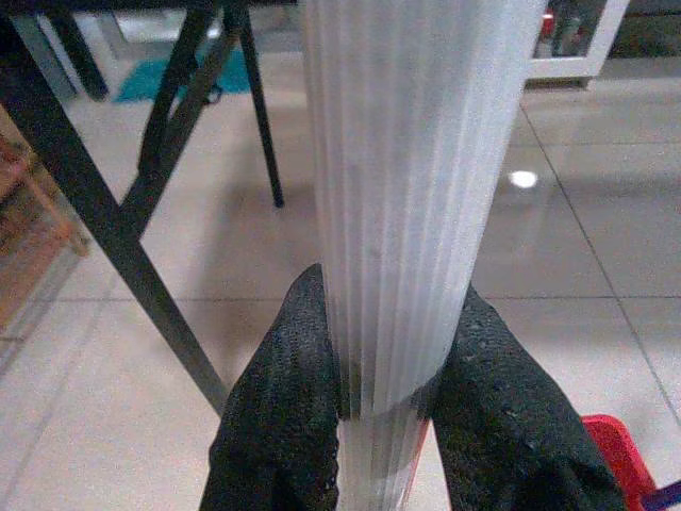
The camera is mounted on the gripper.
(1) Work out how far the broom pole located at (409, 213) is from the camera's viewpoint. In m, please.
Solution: The broom pole located at (409, 213) has a depth from the camera of 0.053 meters.
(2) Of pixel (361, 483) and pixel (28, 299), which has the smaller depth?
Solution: Comparing how far pixel (361, 483) and pixel (28, 299) are from the camera, the nearer is pixel (361, 483).
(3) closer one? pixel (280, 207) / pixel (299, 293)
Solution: Looking at pixel (280, 207) and pixel (299, 293), what sits nearer the lens is pixel (299, 293).
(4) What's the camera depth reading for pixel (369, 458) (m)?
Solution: Along the camera's viewing axis, pixel (369, 458) is 0.091 meters out.
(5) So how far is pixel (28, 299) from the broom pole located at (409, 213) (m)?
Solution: The Euclidean distance from pixel (28, 299) to the broom pole located at (409, 213) measures 1.185 meters.
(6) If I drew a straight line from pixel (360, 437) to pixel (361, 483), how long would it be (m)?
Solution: Pixel (360, 437) and pixel (361, 483) are 0.027 meters apart.
